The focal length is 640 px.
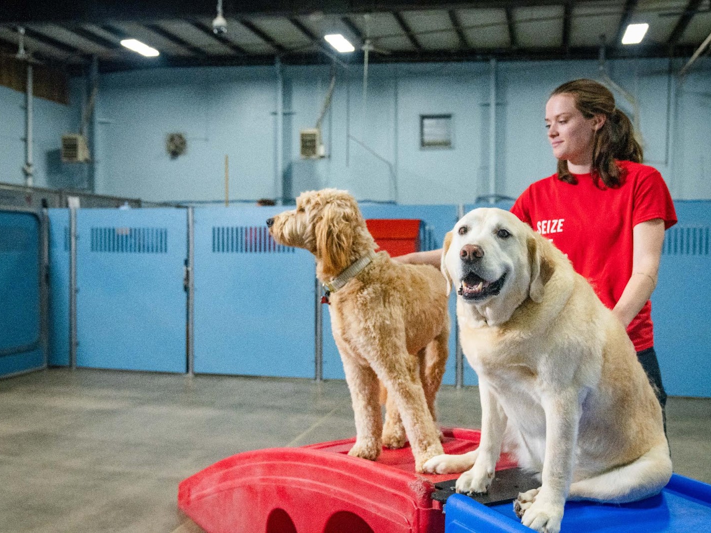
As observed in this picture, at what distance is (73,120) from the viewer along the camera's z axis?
38.5 ft

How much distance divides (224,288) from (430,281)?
389cm

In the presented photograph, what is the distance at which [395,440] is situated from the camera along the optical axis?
96.8 inches

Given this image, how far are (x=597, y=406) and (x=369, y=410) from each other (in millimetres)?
1035

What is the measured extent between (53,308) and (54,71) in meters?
6.61

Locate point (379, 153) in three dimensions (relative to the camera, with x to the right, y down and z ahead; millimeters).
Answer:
(407, -1914, 10812)

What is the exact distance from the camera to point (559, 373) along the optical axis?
1345 millimetres

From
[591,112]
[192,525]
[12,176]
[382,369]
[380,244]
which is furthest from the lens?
[12,176]

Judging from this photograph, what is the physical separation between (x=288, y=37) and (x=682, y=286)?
738 centimetres

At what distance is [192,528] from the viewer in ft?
9.59

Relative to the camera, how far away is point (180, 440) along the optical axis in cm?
418

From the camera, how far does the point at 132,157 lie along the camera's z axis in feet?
37.8

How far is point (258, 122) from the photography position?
11.1m

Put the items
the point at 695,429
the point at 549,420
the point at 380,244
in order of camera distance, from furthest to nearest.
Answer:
1. the point at 380,244
2. the point at 695,429
3. the point at 549,420

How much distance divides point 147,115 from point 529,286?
441 inches

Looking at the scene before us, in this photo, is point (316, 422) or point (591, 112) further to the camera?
point (316, 422)

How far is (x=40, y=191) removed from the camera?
22.5 feet

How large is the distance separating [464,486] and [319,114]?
32.4 ft

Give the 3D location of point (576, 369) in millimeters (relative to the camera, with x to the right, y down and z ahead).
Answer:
(469, 219, 1354)

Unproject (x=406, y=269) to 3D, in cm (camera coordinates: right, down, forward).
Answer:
(20, 1, 245)

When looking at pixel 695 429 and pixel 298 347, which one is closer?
pixel 695 429

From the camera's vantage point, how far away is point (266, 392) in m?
5.51

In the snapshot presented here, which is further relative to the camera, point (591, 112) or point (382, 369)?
point (382, 369)
